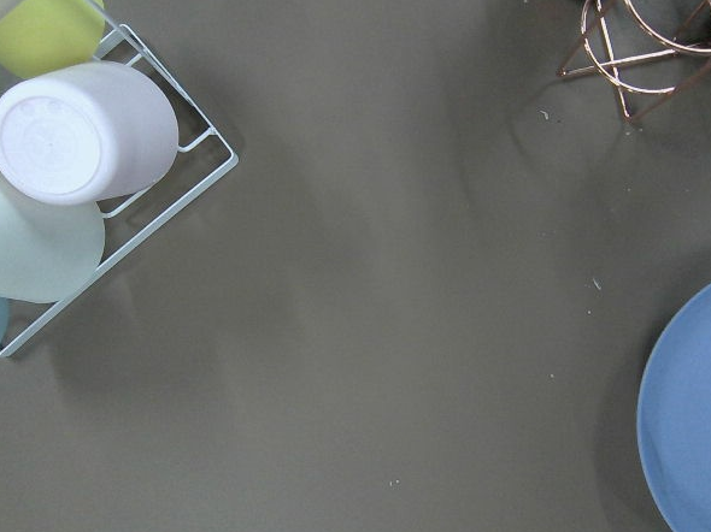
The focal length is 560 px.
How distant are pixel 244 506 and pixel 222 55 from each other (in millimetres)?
332

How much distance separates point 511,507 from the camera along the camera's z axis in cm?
39.2

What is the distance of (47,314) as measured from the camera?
40.9 cm

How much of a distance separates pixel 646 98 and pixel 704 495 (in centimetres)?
28.4

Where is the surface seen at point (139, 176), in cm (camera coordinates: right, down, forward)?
(-11.4, -4.7, 29.8)

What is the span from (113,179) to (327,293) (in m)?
0.178

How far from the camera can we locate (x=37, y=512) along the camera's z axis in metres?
0.410

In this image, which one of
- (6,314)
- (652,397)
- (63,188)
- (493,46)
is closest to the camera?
(63,188)

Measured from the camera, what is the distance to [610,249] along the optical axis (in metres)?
0.399

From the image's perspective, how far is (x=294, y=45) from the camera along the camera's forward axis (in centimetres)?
41.9

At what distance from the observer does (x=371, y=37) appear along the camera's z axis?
417 mm

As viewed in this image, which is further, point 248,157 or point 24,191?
point 248,157

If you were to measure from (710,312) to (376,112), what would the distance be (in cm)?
27.4

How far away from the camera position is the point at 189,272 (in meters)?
0.415

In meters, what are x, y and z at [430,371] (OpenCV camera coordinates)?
(0.054, 0.076, 0.401)

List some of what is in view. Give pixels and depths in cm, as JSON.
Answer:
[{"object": "plate", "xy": [700, 424], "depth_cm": 38.6}, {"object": "cup rack", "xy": [176, 92], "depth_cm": 42.0}]

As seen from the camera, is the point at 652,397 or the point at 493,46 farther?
the point at 493,46

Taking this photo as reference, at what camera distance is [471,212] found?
406 millimetres
